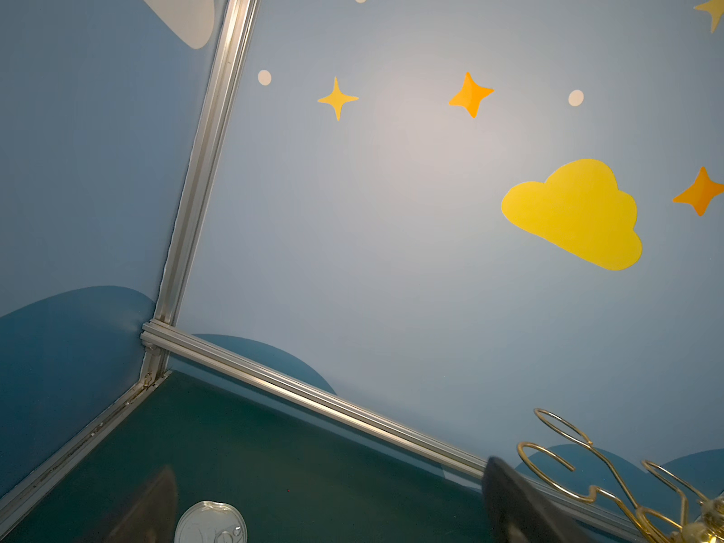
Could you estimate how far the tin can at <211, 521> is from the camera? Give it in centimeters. 28.0 cm
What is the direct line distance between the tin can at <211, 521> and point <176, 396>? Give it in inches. 10.3 in
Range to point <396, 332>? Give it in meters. 0.573 m
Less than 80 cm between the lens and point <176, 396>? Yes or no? Yes
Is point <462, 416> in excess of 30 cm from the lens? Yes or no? Yes
